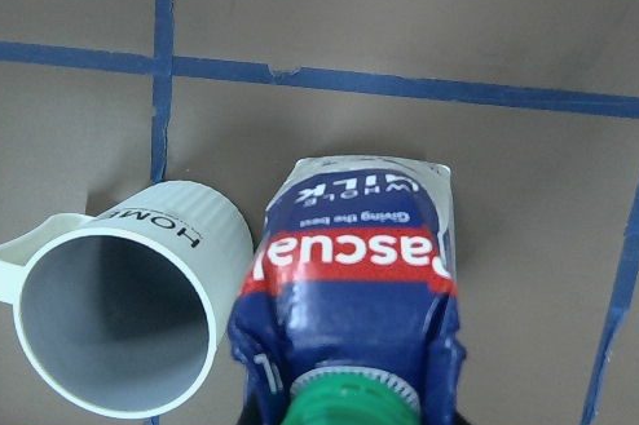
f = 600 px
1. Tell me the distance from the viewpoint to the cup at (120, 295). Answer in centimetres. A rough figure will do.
around 32 cm
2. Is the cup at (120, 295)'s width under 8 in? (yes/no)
yes
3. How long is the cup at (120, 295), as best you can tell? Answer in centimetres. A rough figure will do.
around 12 cm
